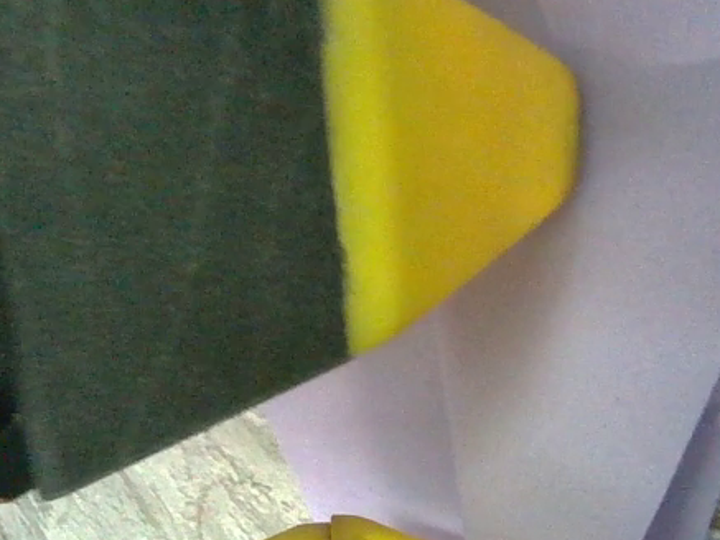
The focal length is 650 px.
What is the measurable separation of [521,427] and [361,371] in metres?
0.030

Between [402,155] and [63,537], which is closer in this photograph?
[402,155]

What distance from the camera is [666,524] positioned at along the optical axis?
0.081 m

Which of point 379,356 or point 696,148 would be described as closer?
point 696,148

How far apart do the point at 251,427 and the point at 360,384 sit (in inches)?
1.41

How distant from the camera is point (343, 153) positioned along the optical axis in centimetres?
5.5

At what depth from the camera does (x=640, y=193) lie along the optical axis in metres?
0.078

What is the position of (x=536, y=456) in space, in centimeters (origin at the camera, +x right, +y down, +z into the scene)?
(2.5, 2.7, 9.2)

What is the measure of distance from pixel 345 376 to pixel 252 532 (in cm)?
5.3

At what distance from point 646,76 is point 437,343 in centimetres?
4.6

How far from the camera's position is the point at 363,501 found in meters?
0.117

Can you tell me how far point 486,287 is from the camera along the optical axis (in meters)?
0.093

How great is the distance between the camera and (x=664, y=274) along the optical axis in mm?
77

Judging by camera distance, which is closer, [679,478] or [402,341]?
[679,478]

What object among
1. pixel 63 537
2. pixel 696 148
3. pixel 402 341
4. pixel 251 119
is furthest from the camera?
pixel 63 537

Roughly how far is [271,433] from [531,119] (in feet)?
0.286

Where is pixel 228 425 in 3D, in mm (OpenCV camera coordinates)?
(-30, 35, 141)

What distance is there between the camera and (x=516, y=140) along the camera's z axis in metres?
0.069

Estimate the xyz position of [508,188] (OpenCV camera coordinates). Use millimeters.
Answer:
(15, -8, 69)

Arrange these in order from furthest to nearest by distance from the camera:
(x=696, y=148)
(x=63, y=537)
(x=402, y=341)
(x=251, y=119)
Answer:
1. (x=63, y=537)
2. (x=402, y=341)
3. (x=696, y=148)
4. (x=251, y=119)

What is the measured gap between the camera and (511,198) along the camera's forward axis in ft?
0.227

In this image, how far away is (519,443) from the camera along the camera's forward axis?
0.093 metres

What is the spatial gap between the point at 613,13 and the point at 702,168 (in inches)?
0.81
